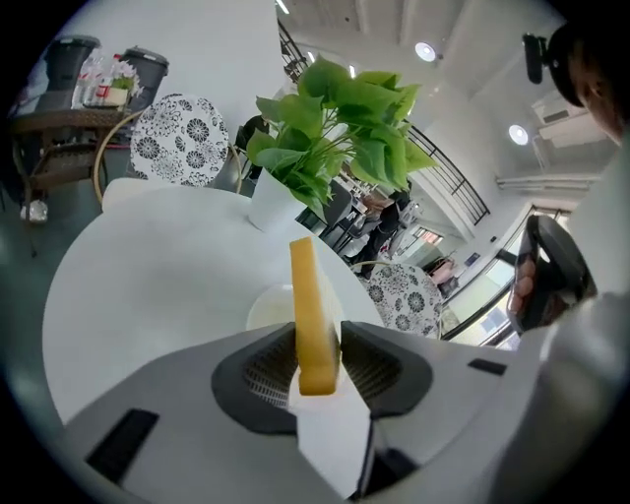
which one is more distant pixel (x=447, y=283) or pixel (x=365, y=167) pixel (x=447, y=283)
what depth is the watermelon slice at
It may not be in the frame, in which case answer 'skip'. skip
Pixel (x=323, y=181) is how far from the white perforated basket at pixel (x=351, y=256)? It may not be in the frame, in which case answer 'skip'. skip
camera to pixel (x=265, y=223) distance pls about 25.3cm
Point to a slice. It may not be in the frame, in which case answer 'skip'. (x=313, y=316)
